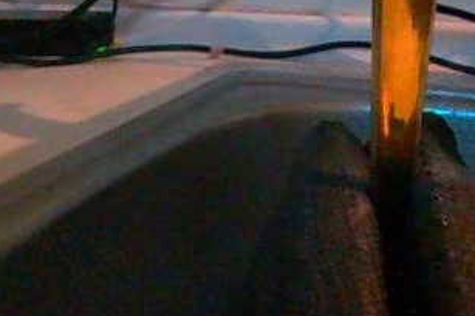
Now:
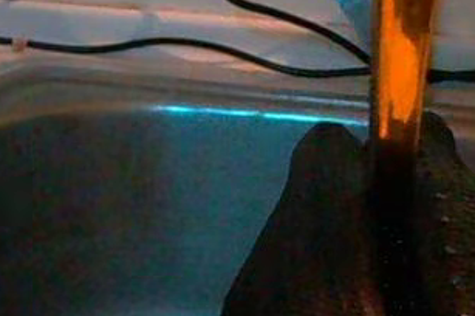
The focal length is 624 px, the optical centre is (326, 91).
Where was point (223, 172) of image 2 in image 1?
hidden
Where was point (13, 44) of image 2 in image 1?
[210, 51]
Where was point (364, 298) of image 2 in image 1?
on the gripper
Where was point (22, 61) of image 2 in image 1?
[218, 67]
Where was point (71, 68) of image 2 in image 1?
[268, 72]
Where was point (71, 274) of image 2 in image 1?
hidden
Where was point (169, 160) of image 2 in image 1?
hidden
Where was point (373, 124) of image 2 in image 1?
on the gripper
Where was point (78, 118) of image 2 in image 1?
[283, 118]
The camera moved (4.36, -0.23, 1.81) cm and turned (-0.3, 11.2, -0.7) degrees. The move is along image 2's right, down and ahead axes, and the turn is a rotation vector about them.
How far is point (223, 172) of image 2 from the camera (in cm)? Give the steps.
Match in image 1: hidden, so can't triangulate
Depth ≈ 39.7 cm
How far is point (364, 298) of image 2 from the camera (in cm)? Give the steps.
Match in image 1: it moves with the camera, so can't triangulate
Depth ≈ 6.1 cm
